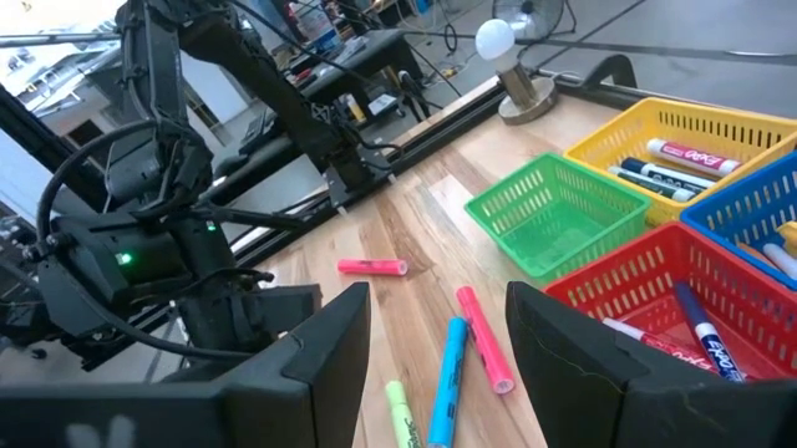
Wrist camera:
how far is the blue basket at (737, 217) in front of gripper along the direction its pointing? 18.0 cm.
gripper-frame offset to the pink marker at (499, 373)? 6.8 cm right / 16.5 cm down / 16.0 cm forward.
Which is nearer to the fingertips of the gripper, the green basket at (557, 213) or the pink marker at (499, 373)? The pink marker.
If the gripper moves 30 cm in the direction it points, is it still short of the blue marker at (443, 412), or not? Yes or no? No.
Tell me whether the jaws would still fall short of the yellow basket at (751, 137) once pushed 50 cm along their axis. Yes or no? No.
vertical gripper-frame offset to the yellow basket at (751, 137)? 0.7 cm up.
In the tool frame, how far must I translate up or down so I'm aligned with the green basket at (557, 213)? 8.8 cm down.
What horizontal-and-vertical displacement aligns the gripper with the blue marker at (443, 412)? 2.4 cm right / 19.3 cm down.
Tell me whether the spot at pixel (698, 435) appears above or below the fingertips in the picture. Below.
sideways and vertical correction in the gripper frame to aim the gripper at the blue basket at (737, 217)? 23.6 cm right / 4.1 cm down.
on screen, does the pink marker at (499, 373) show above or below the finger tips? Below.
